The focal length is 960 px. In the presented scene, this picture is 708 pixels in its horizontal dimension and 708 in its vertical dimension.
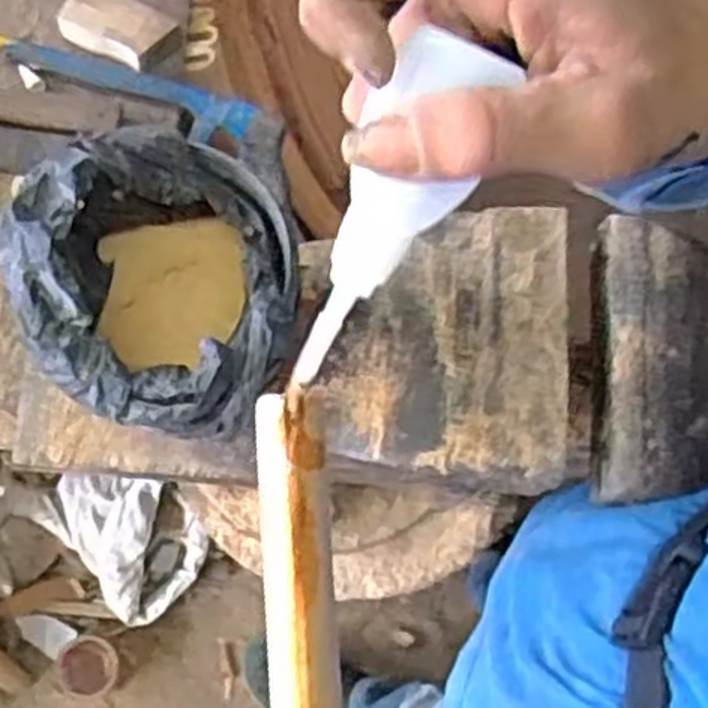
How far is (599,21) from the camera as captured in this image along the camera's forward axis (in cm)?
22.8

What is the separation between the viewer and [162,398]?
0.41m

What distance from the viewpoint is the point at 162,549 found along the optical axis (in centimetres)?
124.2

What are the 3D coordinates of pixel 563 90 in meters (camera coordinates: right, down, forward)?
(0.046, -0.059, 0.225)

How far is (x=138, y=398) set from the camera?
1.355 feet

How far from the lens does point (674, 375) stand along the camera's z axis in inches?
20.46

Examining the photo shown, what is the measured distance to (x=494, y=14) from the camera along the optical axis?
0.23m

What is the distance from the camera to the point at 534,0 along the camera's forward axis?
225 mm

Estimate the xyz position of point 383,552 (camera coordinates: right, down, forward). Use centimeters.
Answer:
(1.7, 14.1, 67.9)

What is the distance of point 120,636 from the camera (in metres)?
1.32

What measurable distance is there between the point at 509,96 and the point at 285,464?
0.12 meters

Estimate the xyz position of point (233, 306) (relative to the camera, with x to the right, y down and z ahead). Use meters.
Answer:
(-0.066, -0.025, 0.507)

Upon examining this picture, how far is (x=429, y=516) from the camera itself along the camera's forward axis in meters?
0.68
